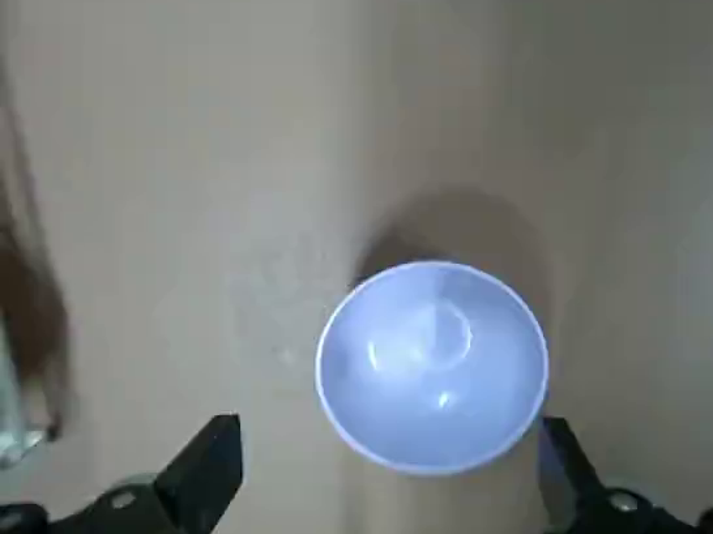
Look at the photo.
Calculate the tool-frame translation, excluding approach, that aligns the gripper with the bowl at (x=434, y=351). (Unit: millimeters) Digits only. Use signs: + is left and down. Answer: -15, 34
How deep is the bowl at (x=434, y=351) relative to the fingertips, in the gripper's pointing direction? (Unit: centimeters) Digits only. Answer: 18.1
